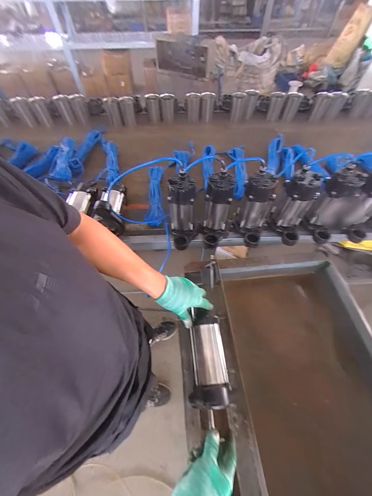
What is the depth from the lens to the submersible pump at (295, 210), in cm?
70.4
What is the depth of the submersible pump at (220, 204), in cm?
70.5
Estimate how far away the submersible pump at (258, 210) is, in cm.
70.2
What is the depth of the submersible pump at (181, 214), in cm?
70.0
